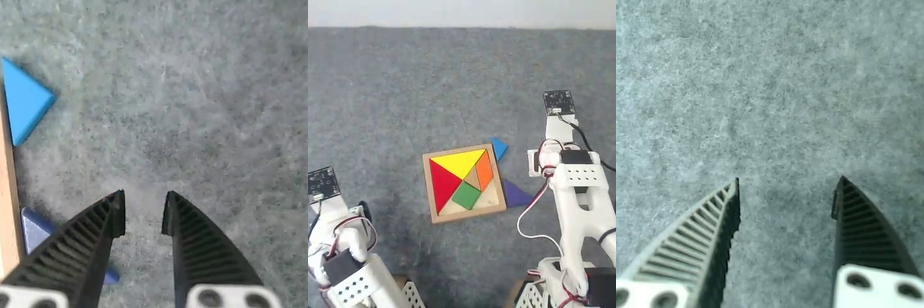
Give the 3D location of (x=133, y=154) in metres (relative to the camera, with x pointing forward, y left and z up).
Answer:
(0.171, 0.012, -0.001)

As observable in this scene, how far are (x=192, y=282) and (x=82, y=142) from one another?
10.9 cm

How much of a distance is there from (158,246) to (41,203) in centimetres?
7.4

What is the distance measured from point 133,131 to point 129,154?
1.4 centimetres

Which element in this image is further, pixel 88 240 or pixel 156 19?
pixel 156 19

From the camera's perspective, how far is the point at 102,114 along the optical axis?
0.548 feet

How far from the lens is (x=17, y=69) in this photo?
0.15 meters

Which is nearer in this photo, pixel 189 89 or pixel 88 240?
pixel 88 240

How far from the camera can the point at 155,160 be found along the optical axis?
172 mm

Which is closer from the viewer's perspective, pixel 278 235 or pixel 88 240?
pixel 88 240

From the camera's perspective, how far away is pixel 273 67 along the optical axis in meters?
0.17

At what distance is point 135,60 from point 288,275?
0.512 ft

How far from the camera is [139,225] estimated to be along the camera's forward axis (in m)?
0.17

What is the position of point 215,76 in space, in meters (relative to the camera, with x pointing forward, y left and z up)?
(0.171, -0.036, 0.045)

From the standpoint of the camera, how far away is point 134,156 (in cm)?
17.1

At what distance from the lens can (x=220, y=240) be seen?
100 mm

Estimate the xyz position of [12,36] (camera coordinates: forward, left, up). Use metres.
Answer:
(0.161, 0.080, 0.066)

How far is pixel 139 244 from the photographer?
17.4 cm

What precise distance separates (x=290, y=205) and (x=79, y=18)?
0.536 ft

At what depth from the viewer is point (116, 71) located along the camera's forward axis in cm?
16.6

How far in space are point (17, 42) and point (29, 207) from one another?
95mm
